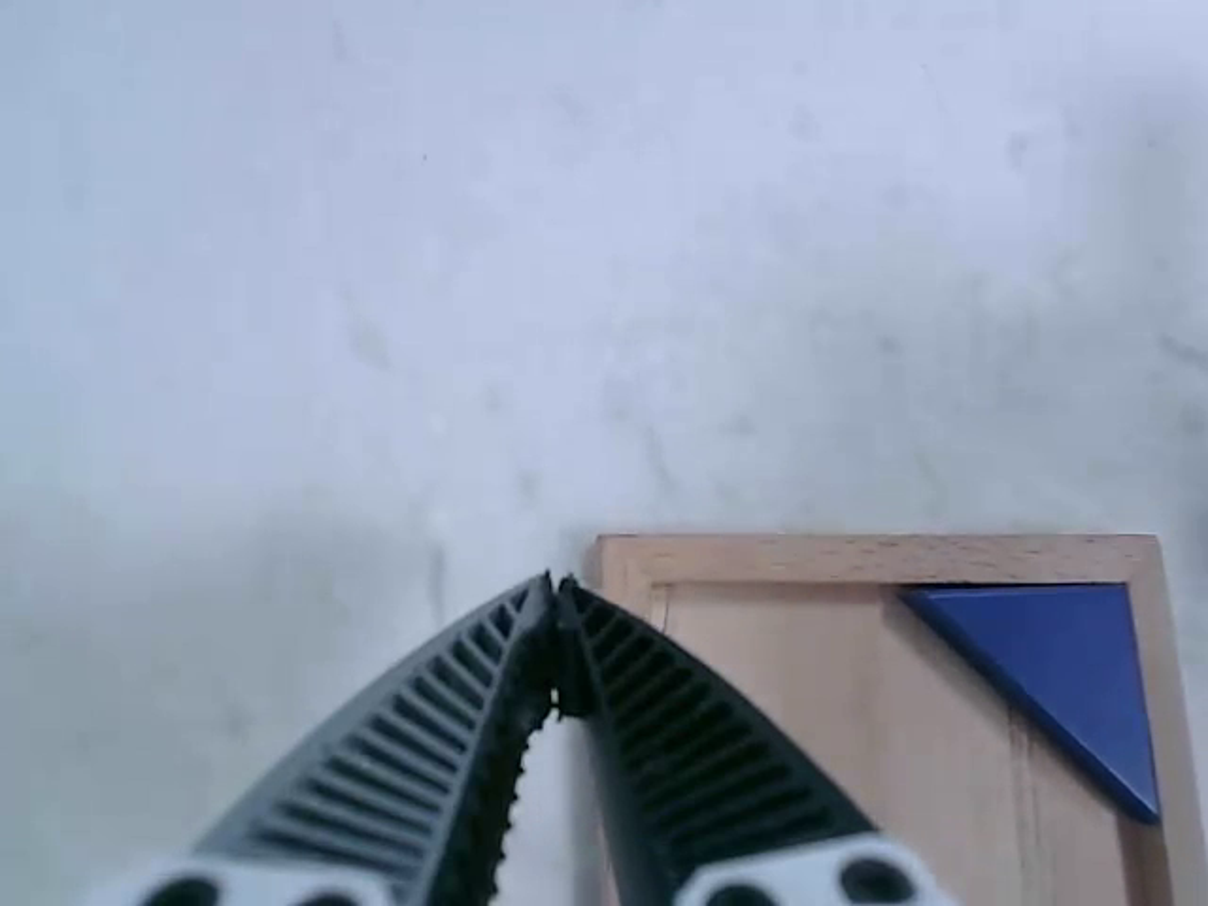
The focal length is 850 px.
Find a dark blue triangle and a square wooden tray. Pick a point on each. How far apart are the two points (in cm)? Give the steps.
Dark blue triangle: at (1054, 646), depth ≈ 17.2 cm
Square wooden tray: at (799, 618), depth ≈ 17.0 cm
Offset across the image ≈ 5.2 cm
Depth offset = 17.2 - 17.0 = 0.2 cm
Distance = √(offset across the image² + depth offset²) = √(5.2² + 0.2²) = 5.2 cm
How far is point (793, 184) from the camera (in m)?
0.20
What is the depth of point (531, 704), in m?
0.11
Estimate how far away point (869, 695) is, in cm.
17.0
